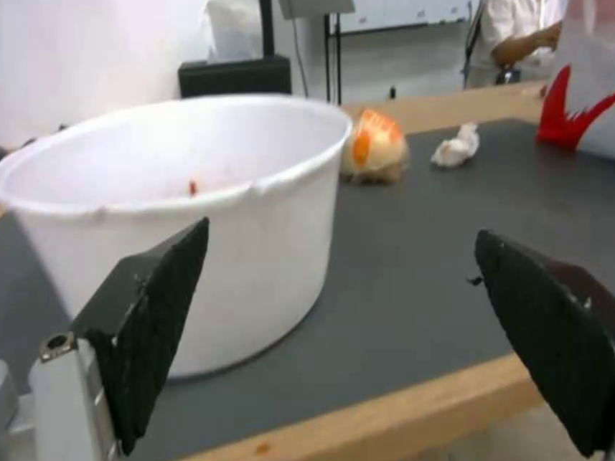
farther from camera: the bowl located at (257, 197) than point (298, 266)? (Y/N) -> N.
